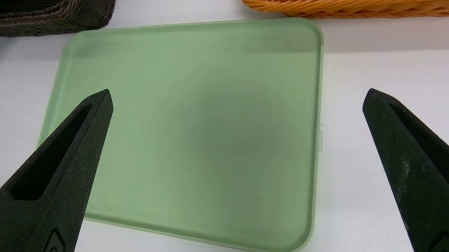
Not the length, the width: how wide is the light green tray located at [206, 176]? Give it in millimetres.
about 272 millimetres
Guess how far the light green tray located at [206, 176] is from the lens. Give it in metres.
about 0.385 metres
